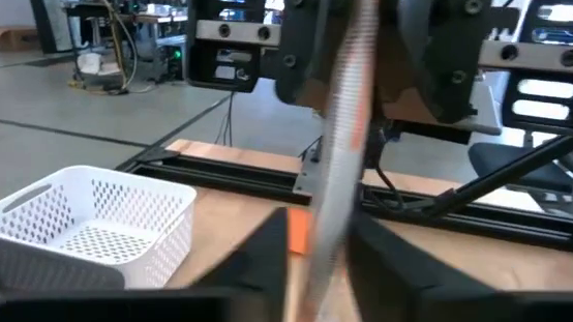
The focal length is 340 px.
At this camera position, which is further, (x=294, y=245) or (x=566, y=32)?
(x=294, y=245)

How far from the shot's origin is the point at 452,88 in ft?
0.399

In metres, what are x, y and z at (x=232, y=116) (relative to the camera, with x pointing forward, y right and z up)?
(3.409, -0.555, 0.454)

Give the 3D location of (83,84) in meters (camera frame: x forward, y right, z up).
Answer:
(4.068, -2.512, 0.947)

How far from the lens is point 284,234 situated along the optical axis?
0.278 ft

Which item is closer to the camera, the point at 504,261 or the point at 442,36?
the point at 442,36

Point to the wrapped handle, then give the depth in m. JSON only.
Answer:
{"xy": [323, 250], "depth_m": 0.089}

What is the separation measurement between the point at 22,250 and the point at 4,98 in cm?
429.4

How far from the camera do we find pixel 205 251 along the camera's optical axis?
0.440m

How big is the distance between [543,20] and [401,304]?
0.130 m

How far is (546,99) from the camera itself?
13.3 cm

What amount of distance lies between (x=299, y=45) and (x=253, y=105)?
3748mm

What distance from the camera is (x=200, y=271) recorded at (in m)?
0.404

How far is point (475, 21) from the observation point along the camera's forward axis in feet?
0.381

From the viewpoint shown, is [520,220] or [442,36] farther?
[520,220]

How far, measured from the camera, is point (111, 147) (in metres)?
2.660

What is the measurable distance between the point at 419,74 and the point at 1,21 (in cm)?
725.0

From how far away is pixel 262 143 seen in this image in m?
2.848
